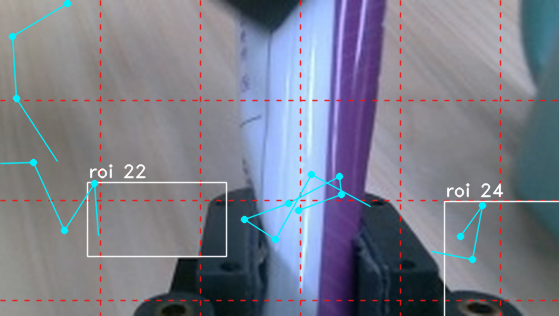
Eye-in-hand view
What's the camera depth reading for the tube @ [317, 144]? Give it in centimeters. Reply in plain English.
Roughly 8.3 centimeters.

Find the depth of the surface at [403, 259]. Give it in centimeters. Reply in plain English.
7.7 centimeters from the camera.

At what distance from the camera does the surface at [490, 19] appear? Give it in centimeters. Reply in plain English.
24.8 centimeters from the camera.

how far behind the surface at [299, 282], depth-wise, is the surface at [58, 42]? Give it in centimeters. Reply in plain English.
18.2 centimeters behind.

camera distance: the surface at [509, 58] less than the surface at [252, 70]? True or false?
False

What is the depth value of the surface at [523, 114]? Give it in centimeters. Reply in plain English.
It's 21.2 centimeters away.

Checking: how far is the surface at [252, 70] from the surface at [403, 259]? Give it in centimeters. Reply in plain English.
~4.0 centimeters

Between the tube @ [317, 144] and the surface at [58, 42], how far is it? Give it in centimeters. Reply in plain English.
Looks like 22.7 centimeters.

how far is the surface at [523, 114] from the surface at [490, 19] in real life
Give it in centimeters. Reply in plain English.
I get 6.0 centimeters.

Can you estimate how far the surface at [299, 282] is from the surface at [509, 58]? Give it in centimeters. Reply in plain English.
Estimated: 19.0 centimeters.

